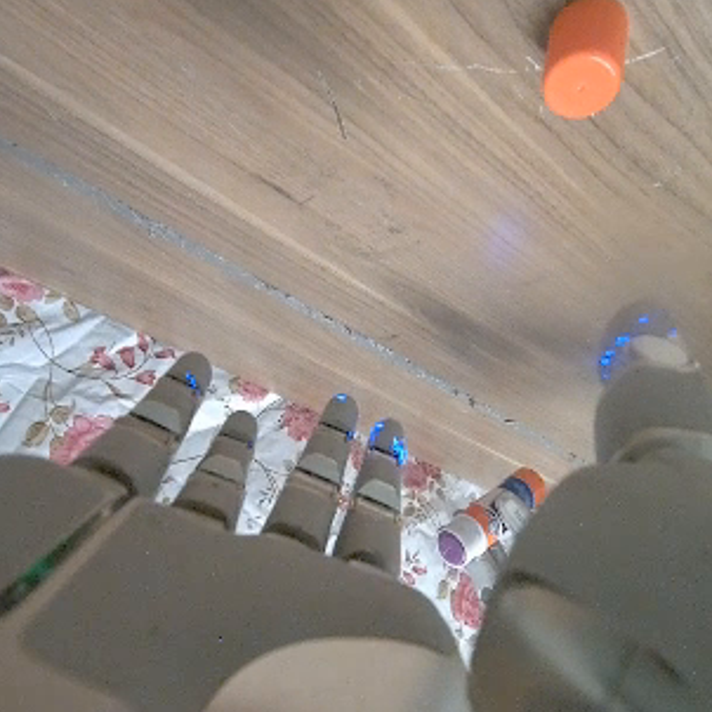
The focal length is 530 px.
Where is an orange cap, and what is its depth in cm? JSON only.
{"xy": [590, 27], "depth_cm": 17.7}
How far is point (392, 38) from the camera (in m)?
0.214
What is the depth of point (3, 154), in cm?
36.2
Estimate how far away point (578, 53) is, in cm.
17.6
